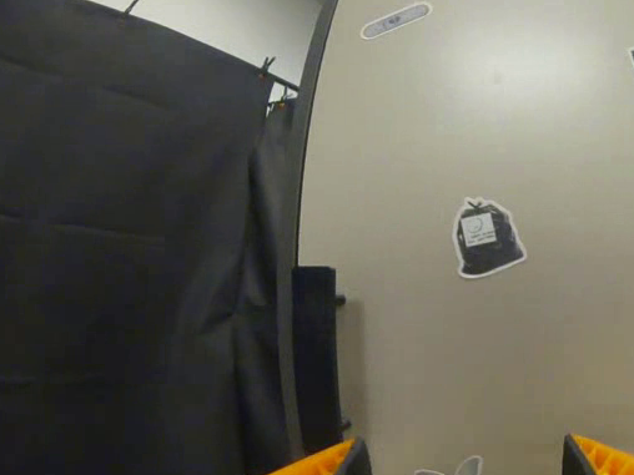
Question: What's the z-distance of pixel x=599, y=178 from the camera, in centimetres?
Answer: About 18.5 cm

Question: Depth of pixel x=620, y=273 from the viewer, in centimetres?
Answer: About 17.2 cm

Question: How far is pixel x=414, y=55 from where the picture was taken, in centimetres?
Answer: About 26.9 cm

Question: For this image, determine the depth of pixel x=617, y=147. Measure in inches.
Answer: About 7.1 in

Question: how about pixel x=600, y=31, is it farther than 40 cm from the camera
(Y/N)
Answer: N

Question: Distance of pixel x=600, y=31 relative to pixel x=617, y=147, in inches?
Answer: About 4.2 in

